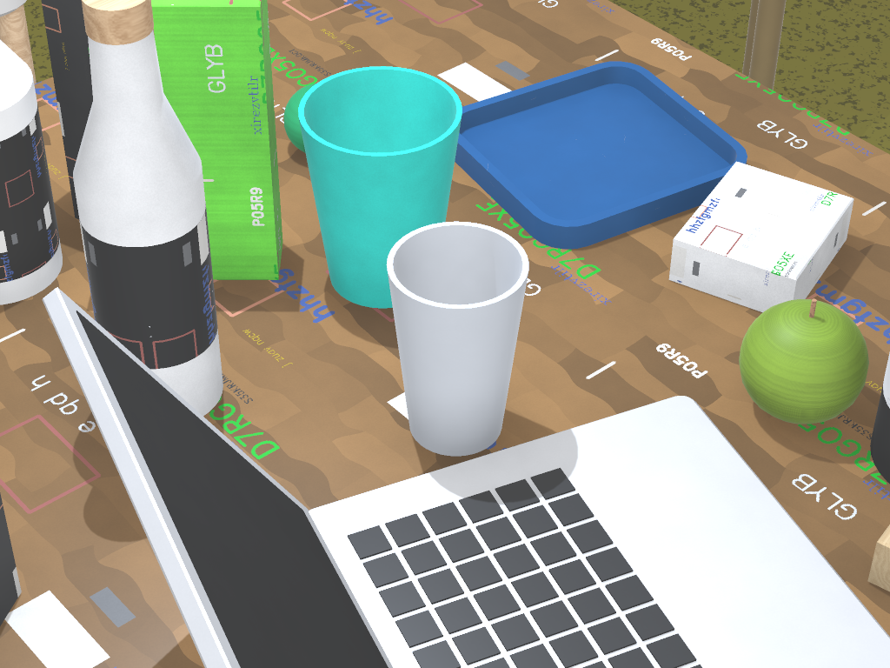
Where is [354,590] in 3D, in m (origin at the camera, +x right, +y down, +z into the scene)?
(-0.041, 0.115, 0.814)

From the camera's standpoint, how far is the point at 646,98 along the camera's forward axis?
3.758ft

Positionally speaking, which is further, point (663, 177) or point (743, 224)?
point (663, 177)

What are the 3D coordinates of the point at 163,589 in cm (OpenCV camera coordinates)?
(-12.9, 11.7, 83.0)

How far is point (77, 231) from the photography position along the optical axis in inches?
40.91

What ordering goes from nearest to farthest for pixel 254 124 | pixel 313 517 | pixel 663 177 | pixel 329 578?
pixel 329 578 → pixel 313 517 → pixel 254 124 → pixel 663 177

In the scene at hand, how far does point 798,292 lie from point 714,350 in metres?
0.058

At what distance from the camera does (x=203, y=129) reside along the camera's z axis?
0.940 m

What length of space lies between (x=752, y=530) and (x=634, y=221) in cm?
25.3

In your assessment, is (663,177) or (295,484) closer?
(295,484)

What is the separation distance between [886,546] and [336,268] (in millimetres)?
334

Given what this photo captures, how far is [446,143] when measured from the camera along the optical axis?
925mm

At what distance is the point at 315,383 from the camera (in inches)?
36.99

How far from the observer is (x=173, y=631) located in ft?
2.658

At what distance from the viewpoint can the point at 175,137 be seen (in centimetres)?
82.6

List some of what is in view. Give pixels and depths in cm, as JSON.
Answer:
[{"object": "cup", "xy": [456, 338], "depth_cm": 83.9}]

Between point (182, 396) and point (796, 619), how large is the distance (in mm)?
319

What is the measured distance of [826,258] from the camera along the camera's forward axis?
100.8cm
